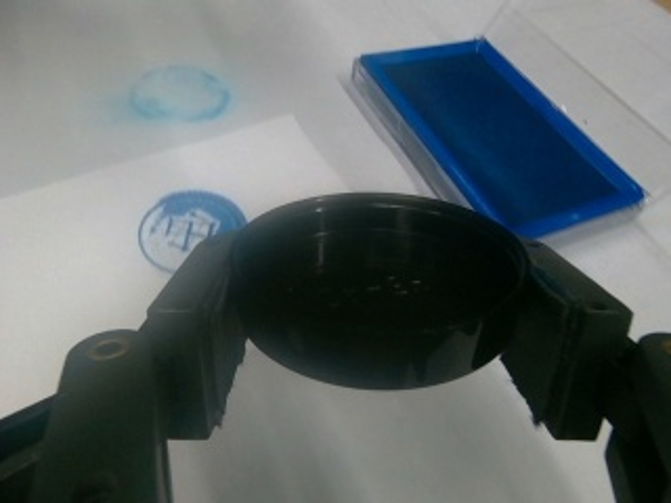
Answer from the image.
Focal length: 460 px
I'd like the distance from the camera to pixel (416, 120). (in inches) 8.7 in
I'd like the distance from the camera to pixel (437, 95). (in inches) 9.2 in
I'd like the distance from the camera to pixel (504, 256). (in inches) 3.8 in
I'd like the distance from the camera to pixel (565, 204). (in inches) 7.9 in
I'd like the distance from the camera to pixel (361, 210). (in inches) 4.6 in
